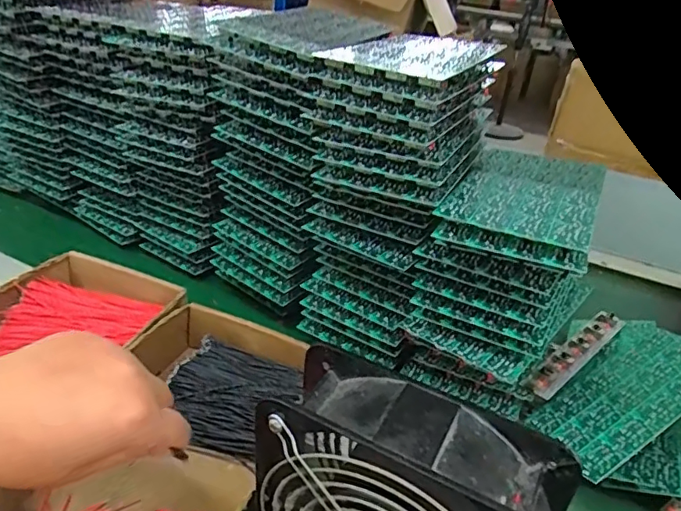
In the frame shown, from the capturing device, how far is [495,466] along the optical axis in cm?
24.8

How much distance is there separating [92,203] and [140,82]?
224 millimetres

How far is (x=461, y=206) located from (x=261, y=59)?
0.207 meters

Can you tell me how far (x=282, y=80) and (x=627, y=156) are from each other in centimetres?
203.6

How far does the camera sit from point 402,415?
0.257 meters

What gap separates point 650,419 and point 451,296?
172 mm

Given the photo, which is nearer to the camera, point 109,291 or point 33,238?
point 109,291

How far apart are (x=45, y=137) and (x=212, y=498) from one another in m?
0.499

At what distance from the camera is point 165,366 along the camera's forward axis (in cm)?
48.7

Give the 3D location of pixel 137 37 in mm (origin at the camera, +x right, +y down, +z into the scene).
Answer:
(-201, -217, 530)

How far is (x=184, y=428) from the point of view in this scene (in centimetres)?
30.6

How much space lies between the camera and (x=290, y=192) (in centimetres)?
49.0

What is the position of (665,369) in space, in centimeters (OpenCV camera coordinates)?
(27.2, 9.5, 44.5)

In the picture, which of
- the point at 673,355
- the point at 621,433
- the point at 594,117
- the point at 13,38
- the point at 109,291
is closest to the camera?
the point at 621,433

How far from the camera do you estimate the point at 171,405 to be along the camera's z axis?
29.9 centimetres

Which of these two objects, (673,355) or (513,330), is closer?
(513,330)

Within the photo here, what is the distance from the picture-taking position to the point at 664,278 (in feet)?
2.353

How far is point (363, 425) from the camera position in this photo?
252 millimetres

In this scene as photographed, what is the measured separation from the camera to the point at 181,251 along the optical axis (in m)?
0.618

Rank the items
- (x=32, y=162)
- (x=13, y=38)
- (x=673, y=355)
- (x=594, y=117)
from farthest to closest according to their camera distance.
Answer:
(x=594, y=117), (x=32, y=162), (x=13, y=38), (x=673, y=355)

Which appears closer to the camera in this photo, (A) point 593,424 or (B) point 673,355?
(A) point 593,424

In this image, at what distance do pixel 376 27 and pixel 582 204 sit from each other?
0.903 ft

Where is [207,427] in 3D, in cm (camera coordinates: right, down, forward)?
(-10.3, 13.4, 41.4)
